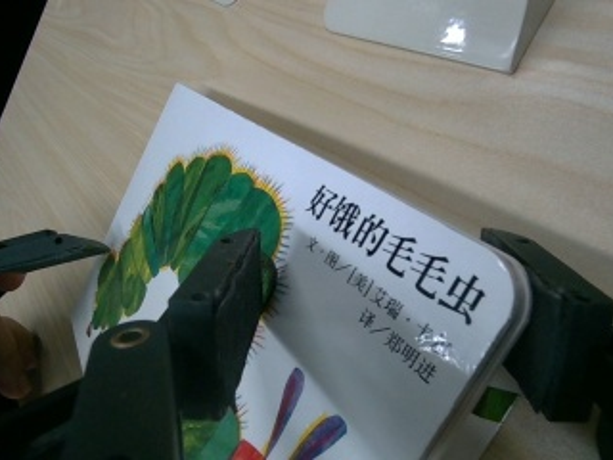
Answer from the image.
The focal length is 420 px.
What distance is the spot at <479, 194> from the camera at? Tell me briefly.
I'd estimate 0.115 metres.

Length of the straight line joining the spot at <186, 355> and the book at <378, 288>? Tell me briefly.
Around 0.038 metres, point to point.

Which lies at the greater depth: the spot at <311, 378> or the spot at <523, 119>? Tell me briefly.
It would be the spot at <523, 119>.

Estimate the camera's range to the book at <378, 288>. Tell me briefly.
I'd say 0.083 metres.

